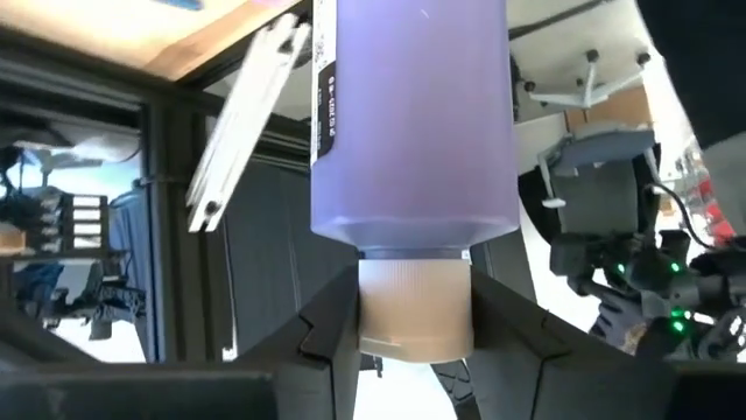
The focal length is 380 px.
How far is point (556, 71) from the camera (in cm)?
213.6
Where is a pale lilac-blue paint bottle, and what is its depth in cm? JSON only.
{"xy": [415, 117], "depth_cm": 7.3}
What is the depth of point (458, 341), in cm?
8.0
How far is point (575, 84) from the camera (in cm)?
232.3
